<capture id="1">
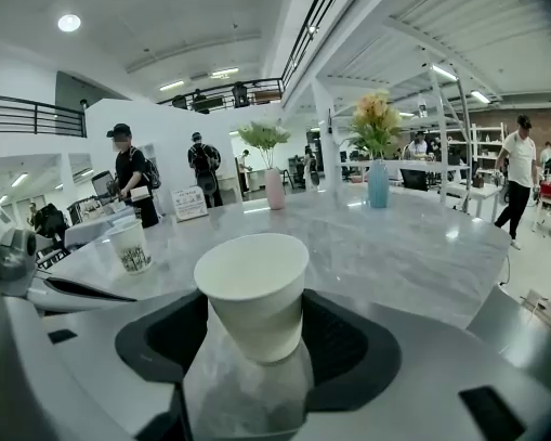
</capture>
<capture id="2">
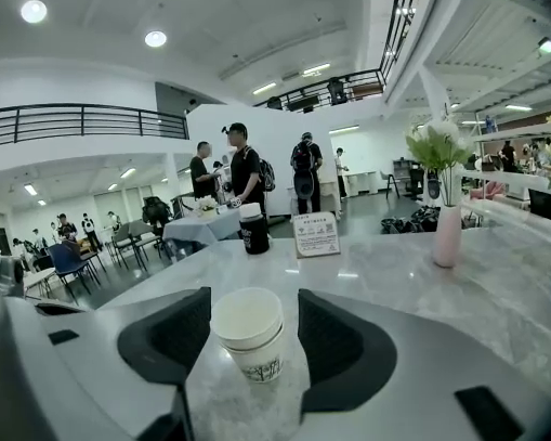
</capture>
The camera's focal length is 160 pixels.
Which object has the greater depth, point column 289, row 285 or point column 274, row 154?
Point column 274, row 154.
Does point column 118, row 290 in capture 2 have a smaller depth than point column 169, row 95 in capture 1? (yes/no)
Yes.
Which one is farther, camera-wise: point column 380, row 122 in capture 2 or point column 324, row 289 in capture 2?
Point column 380, row 122 in capture 2.
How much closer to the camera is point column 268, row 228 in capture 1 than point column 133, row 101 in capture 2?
235.0 centimeters.
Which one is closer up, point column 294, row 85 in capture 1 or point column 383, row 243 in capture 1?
Point column 383, row 243 in capture 1.
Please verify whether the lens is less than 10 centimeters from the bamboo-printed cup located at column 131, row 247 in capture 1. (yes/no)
No.
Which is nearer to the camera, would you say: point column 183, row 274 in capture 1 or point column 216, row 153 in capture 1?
Point column 183, row 274 in capture 1.
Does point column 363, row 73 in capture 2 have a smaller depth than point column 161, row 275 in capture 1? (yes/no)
No.
